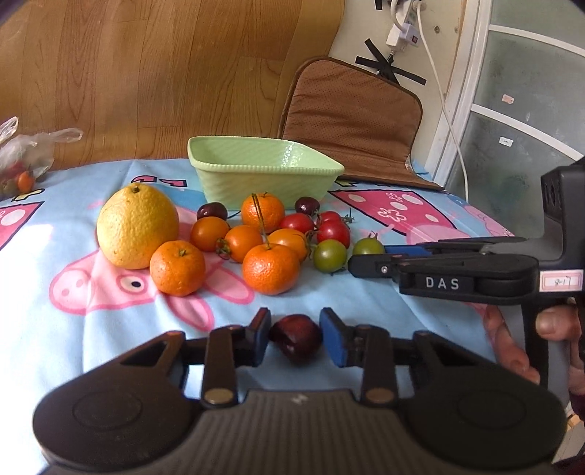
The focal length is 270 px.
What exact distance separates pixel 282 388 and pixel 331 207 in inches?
9.75

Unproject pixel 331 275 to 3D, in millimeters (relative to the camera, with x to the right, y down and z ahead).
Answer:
(26, 20, 220)

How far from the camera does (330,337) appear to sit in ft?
0.41

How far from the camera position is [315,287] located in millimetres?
206

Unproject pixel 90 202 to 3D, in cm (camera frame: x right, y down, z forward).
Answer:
(-23.7, -5.5, 24.0)

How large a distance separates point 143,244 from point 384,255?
171mm

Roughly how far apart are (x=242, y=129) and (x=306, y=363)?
476 mm

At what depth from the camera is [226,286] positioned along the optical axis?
0.609 ft

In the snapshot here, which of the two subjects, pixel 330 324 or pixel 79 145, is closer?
pixel 330 324

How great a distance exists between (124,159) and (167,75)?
6.67 inches

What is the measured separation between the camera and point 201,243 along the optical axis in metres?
0.20

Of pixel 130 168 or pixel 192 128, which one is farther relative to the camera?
pixel 192 128

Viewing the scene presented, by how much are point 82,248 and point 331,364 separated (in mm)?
218

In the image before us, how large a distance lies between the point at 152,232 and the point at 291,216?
119 mm

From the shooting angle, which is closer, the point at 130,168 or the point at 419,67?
the point at 130,168

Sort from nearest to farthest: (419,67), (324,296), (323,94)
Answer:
(324,296) → (323,94) → (419,67)

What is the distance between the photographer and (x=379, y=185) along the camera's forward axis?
473 millimetres

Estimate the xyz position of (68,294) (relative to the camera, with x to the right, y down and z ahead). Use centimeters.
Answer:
(-16.2, 3.1, 13.8)

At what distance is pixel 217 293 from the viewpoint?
0.18 meters

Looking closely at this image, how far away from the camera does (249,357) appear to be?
0.10 m

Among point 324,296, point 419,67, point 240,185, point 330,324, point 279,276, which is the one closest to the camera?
point 330,324

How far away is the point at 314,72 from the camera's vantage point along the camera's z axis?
456 mm

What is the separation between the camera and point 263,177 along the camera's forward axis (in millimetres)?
258
